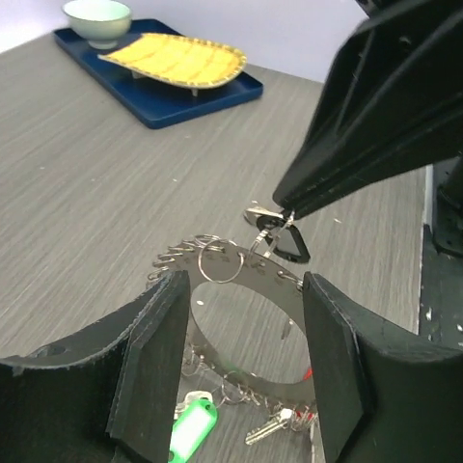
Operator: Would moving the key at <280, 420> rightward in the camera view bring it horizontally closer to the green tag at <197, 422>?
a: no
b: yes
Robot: a
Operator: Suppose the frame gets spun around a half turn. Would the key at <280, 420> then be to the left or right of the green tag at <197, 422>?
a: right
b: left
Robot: b
